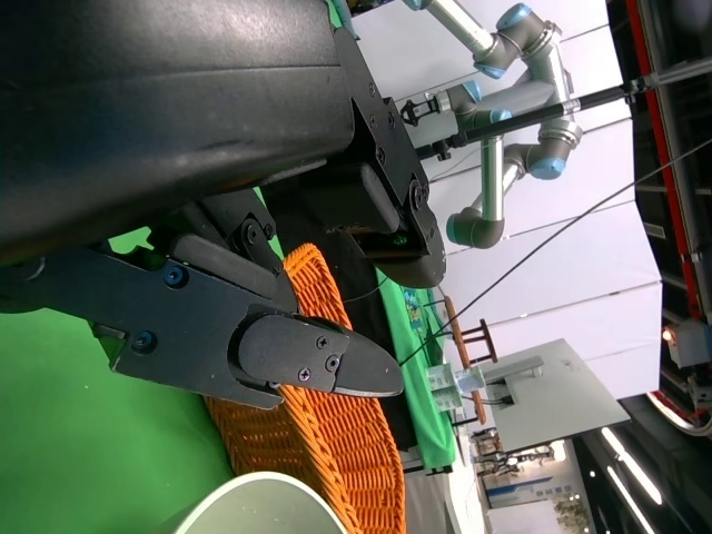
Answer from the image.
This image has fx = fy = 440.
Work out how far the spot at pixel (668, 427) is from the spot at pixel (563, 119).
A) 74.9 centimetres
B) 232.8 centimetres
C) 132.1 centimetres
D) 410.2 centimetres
D
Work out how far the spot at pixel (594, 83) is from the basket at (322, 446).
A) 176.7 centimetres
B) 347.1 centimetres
A
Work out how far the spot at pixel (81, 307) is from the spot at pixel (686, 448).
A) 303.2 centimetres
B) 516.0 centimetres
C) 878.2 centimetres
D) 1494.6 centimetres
B
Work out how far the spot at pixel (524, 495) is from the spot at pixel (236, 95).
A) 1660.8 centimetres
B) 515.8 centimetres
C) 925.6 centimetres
B
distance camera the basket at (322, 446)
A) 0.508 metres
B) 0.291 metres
B
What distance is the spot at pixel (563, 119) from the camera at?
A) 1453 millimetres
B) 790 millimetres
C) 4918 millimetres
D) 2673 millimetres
A
